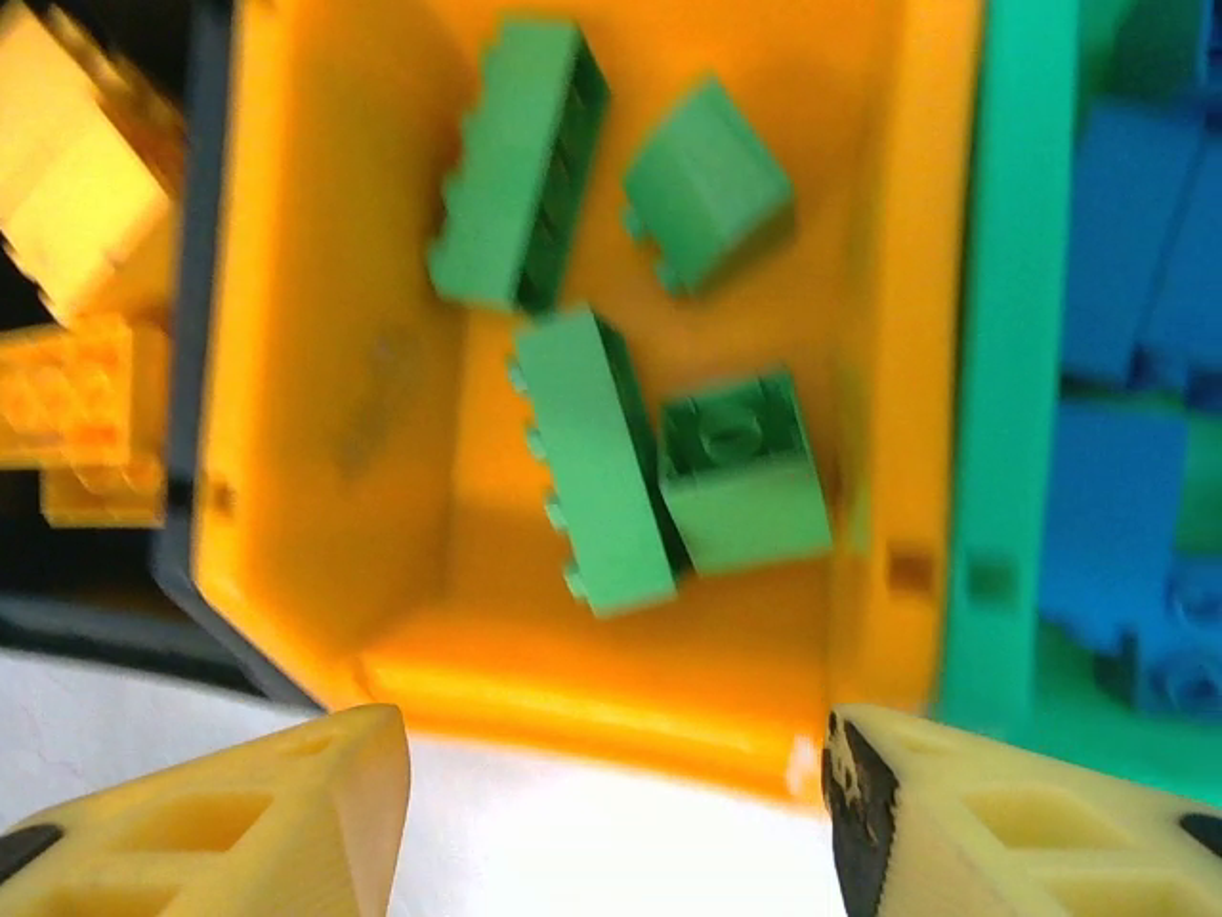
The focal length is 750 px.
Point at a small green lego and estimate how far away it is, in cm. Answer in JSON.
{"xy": [711, 195], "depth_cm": 15.9}
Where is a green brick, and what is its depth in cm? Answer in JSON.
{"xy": [592, 434], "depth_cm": 16.1}
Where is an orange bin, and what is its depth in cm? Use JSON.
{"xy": [379, 545], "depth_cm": 17.1}
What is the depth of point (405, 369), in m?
0.174
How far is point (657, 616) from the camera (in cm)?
18.7
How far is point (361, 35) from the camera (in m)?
0.147
